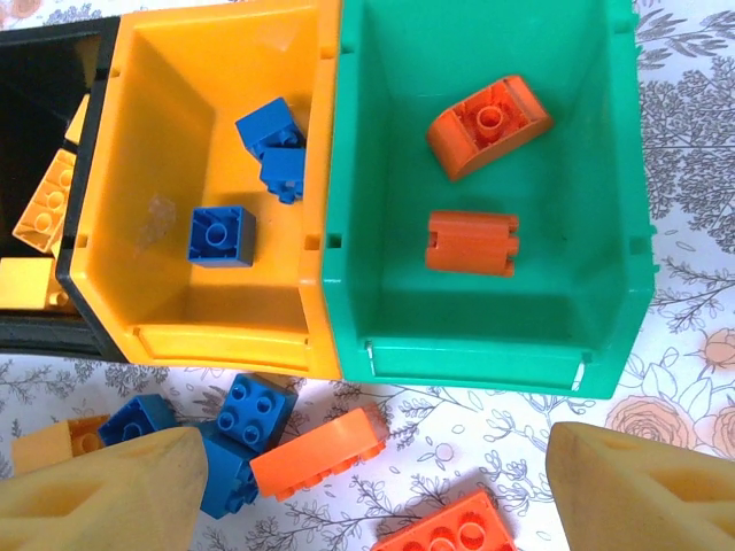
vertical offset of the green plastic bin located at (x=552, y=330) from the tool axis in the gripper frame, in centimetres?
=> 5.0 down
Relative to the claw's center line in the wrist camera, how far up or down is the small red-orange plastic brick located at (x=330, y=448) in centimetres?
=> 9.3 down
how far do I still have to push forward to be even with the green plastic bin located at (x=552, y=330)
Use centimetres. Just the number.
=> 12.5
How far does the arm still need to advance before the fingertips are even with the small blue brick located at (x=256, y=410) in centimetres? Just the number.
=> 11.2
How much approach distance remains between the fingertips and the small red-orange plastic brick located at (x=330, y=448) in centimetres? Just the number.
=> 8.8
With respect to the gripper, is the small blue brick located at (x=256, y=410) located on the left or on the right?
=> left
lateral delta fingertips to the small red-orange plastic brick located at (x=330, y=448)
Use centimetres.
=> 2.0 left
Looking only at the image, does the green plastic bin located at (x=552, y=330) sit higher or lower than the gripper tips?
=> higher
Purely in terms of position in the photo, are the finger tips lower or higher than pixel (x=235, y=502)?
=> higher
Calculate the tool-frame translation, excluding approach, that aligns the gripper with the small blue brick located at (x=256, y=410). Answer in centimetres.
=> 6.0 left and 9.0 down
